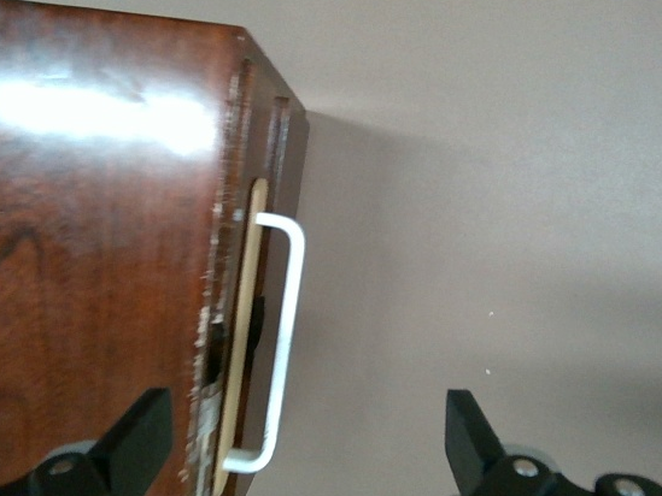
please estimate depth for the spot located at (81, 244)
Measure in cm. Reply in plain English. Close to 23.9 centimeters.
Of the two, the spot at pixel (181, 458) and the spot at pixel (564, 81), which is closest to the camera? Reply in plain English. That's the spot at pixel (181, 458).
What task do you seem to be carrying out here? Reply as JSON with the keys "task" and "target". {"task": "reaching to open or close something", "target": "wooden cabinet"}
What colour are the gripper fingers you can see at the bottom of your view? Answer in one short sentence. Your gripper fingers are black.
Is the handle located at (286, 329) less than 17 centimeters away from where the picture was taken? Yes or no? No.
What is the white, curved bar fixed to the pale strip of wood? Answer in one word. Handle
